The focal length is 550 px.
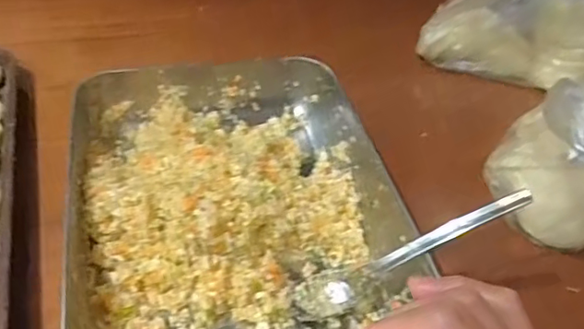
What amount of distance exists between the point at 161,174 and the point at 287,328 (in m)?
0.131

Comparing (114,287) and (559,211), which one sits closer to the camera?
(114,287)

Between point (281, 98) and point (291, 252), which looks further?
point (281, 98)

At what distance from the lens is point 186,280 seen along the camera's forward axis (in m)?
0.315

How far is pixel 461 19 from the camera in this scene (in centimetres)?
49.9

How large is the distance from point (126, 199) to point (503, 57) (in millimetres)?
371

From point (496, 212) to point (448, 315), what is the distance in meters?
0.112

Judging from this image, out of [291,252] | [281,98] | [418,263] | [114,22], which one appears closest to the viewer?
[418,263]

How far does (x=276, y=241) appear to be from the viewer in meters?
0.341

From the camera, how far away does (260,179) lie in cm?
34.9

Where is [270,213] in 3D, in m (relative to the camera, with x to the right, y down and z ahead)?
(-0.013, 0.030, 0.335)

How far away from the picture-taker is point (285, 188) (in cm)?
36.1

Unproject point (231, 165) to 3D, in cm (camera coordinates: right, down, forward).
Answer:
(-3.9, 0.1, 35.3)

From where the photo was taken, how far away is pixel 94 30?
0.736m

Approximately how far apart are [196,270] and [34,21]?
53.2 cm

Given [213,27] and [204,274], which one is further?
[213,27]

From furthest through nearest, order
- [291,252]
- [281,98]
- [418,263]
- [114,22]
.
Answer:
1. [114,22]
2. [281,98]
3. [291,252]
4. [418,263]

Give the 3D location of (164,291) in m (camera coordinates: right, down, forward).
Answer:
(-0.074, 0.074, 0.317)

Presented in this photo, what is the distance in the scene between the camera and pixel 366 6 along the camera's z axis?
0.868 m

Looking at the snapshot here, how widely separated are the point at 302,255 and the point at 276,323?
0.050 m

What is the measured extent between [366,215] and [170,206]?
13.1cm

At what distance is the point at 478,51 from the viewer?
50.9cm

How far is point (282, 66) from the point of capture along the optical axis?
454mm
